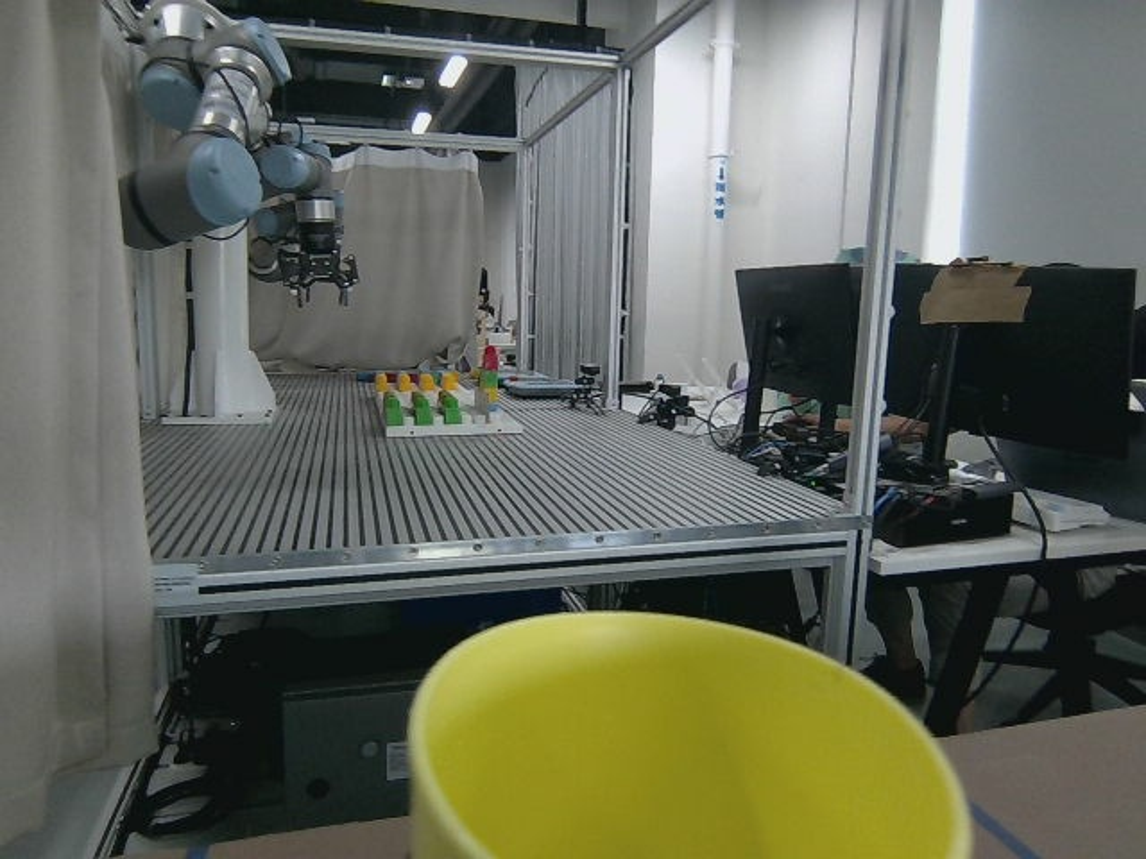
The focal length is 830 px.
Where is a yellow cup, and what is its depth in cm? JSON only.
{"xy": [598, 734], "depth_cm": 13.7}
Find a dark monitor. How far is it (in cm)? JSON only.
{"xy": [797, 308], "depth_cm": 198.7}
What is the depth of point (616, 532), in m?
1.103
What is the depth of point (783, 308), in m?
2.047
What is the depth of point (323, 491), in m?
1.301
